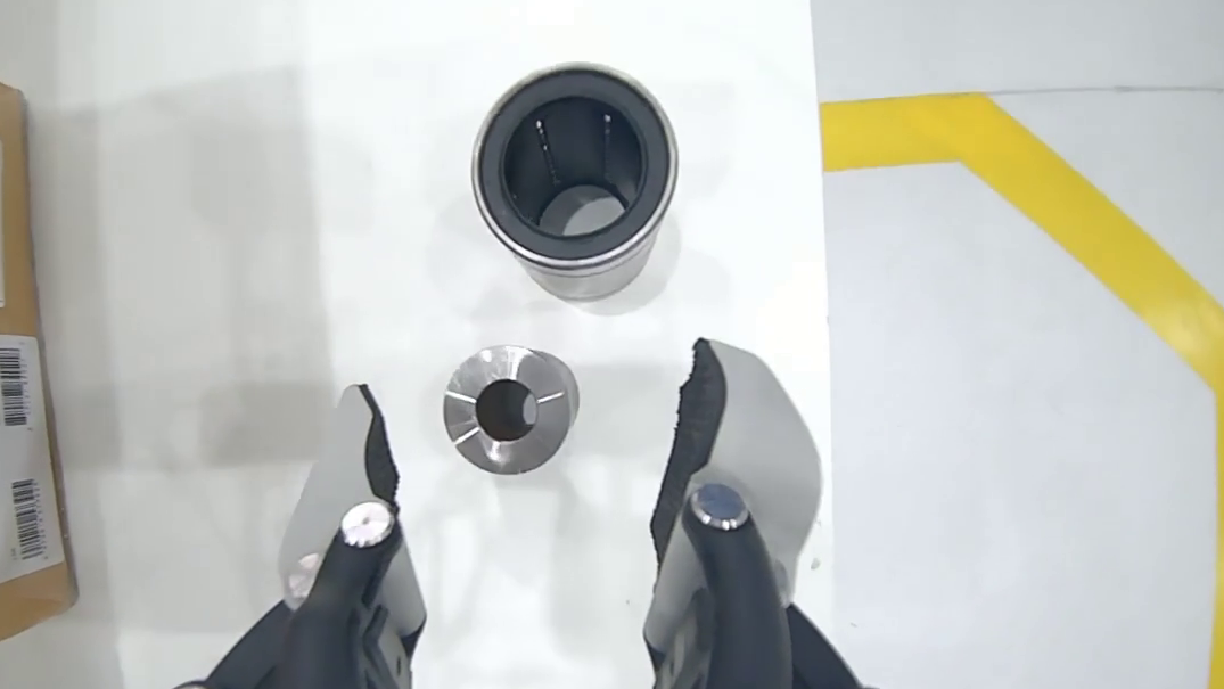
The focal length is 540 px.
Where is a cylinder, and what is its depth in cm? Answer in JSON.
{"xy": [576, 150], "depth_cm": 16.5}
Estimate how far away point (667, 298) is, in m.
0.199
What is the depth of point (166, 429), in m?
0.229
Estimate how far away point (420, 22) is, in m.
0.205
